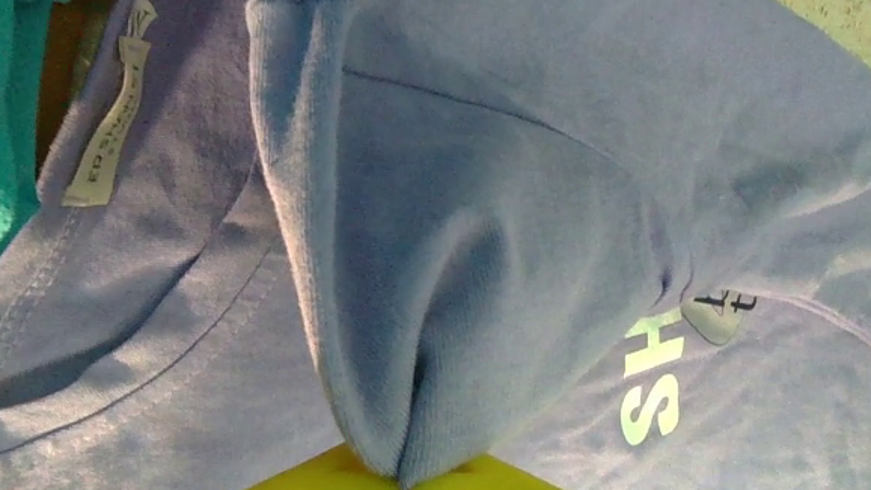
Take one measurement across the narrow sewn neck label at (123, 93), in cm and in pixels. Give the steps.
Actual span ≈ 5.0 cm
Opposite edges: (84, 206), (153, 9)
Apparent span = √((153 - 84)² + (206 - 9)²) = 209 px
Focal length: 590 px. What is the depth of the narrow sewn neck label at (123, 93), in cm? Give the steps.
Depth = focal length × actual span / apparent span = 590 × 5.0 / 209 = 14.1 cm
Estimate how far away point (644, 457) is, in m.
0.25
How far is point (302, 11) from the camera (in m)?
0.13
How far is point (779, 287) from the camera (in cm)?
25.1
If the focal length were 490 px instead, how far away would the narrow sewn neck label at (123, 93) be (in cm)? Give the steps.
Depth = focal length × actual span / apparent span = 490 × 5.0 / 209 = 11.7 cm
